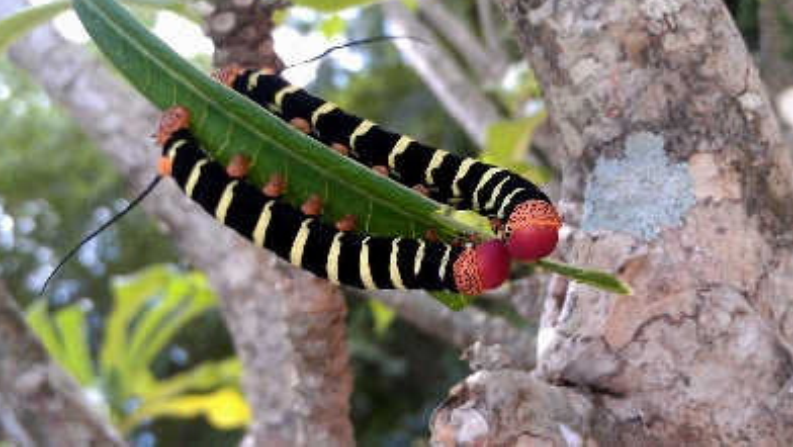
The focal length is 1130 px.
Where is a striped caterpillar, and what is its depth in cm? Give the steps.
Position in the image: (318, 233)
Edges: (160, 164), (496, 286)
Apparent size = √((496 - 160)² + (286 - 164)²) = 357 px
True size ≈ 11.5 cm
Distance from the camera = focal length · true size / apparent size = 1130 · 11.5 / 357 = 36.4 cm
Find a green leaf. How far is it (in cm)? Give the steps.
Position in the image: (247, 124)
Edges: (73, 3), (470, 298)
Apparent size = √((470 - 73)² + (298 - 3)²) = 495 px
True size ≈ 15.1 cm
Distance from the camera = focal length · true size / apparent size = 1130 · 15.1 / 495 = 34.5 cm
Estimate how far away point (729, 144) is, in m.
0.330
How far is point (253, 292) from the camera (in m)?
0.600
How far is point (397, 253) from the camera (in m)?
0.351
